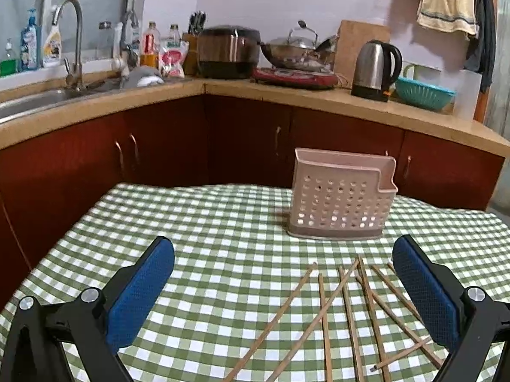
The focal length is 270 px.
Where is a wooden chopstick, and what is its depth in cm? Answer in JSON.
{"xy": [304, 280], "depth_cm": 36.1}
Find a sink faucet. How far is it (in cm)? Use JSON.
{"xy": [73, 80], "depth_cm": 74.4}
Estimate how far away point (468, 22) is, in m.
0.857
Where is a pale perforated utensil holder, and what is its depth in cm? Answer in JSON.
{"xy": [342, 196], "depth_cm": 42.5}
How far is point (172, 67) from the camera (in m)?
1.065
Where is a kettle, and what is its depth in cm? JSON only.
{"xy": [375, 74], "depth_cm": 89.3}
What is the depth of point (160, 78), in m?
0.888
